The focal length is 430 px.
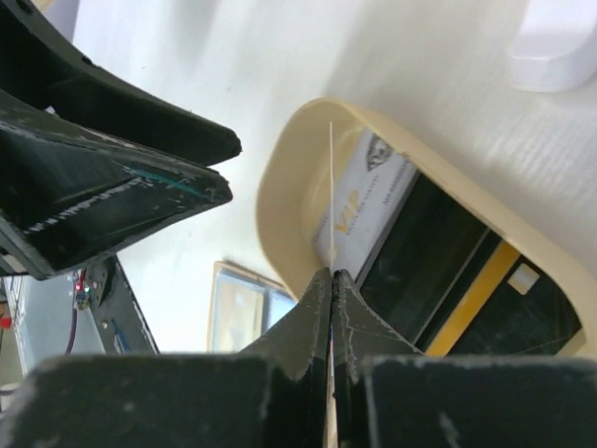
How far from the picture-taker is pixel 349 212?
241 millimetres

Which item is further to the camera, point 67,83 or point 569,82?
point 67,83

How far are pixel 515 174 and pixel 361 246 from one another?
0.277 ft

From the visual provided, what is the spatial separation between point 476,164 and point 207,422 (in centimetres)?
19.5

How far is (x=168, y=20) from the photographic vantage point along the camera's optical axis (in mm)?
454

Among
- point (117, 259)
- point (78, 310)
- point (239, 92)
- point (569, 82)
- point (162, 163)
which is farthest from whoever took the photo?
point (78, 310)

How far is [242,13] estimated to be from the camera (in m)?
0.350

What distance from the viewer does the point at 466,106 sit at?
202 mm

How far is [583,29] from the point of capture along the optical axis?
0.474 feet

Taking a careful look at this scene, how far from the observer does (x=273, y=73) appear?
1.044 ft

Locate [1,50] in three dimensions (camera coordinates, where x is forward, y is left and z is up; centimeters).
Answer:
(20.0, 13.0, 7.6)

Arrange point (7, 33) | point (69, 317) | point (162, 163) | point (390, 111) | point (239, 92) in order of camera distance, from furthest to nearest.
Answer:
point (69, 317)
point (239, 92)
point (390, 111)
point (7, 33)
point (162, 163)

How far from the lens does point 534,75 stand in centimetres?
15.4

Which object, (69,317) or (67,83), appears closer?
(67,83)

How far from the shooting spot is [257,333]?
0.319m

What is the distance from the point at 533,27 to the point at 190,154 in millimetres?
167

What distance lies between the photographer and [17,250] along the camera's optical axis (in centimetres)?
17.9

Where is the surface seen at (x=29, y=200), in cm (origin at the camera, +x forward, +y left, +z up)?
(18.0, 10.7, 0.9)

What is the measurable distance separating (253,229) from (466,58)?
0.197 m

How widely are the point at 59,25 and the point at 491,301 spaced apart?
789mm

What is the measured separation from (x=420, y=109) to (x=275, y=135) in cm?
12.4

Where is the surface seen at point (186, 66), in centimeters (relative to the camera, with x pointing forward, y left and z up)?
(42.1, 10.6, 15.1)

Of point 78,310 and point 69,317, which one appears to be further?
point 69,317
